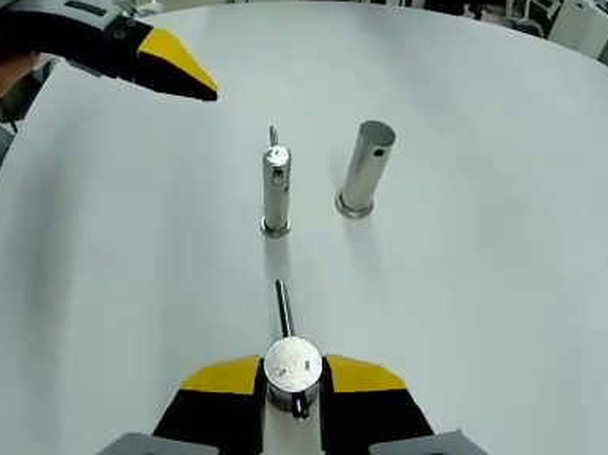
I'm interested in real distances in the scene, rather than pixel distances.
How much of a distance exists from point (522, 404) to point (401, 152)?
201 millimetres

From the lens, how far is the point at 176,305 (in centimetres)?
17.2

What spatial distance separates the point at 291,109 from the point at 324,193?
8.9cm

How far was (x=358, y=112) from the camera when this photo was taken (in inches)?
10.51

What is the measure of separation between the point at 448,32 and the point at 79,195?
494 mm

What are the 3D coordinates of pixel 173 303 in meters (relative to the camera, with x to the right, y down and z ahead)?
(-0.072, 0.043, 0.172)

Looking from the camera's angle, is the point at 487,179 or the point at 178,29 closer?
the point at 487,179

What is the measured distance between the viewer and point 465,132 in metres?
0.27

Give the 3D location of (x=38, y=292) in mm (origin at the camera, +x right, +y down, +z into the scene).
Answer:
(-169, 45, 162)

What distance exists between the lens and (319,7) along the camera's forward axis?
385mm

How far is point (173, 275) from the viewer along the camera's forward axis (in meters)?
0.18

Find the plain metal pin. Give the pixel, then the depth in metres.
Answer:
(365, 167), 0.175 metres

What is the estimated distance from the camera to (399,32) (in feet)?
1.20

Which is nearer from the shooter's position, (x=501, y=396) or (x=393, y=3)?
(x=501, y=396)

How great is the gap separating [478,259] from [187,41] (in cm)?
35.7

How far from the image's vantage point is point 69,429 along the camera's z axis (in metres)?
0.12

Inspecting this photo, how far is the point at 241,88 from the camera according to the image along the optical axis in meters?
0.27
